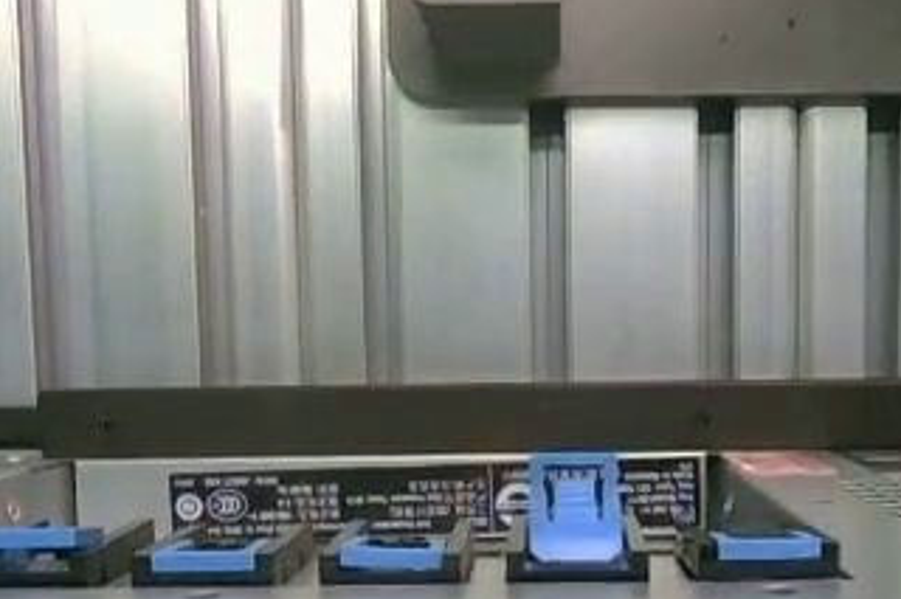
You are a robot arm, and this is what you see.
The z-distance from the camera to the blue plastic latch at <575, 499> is 13.7 centimeters.
